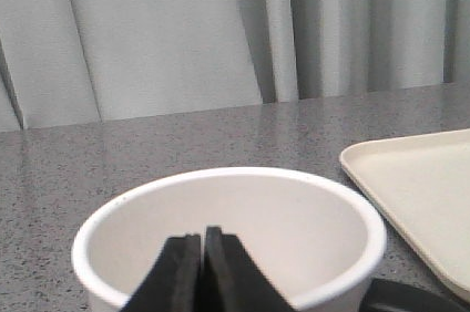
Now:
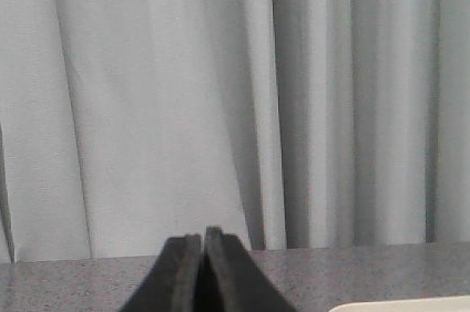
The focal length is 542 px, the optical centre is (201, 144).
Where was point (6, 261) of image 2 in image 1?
[15, 128]
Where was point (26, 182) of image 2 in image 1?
[23, 46]
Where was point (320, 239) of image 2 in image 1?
[334, 87]
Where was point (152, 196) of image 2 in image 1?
[157, 54]
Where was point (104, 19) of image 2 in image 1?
out of view
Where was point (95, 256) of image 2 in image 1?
[105, 118]
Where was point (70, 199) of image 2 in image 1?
[72, 62]
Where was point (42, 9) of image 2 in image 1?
out of view
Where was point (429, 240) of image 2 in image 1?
[448, 80]
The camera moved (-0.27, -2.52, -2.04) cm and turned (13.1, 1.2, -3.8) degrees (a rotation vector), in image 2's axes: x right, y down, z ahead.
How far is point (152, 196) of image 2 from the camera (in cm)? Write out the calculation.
In image 1: (157, 54)
Lens distortion: small
Corrected for the turn = (157, 54) rotated by (-13.1, -1.2, 3.8) degrees = (148, 176)
Disparity in y = 176 - 196 = -20 px
Pixels from centre = 176 - 144 = 32 px
Depth = (focal length * move down - pixels from centre * move ahead) / disparity = (542 * (-2.52) - 32 * (-2.04)) / (-20) = (-1365.84 - (-65.28)) / (-20) = -1300.56 / (-20) = 65.0 cm
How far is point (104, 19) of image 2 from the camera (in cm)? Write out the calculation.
In image 1: out of view, so can't triangulate
Depth ~ 62.8 cm
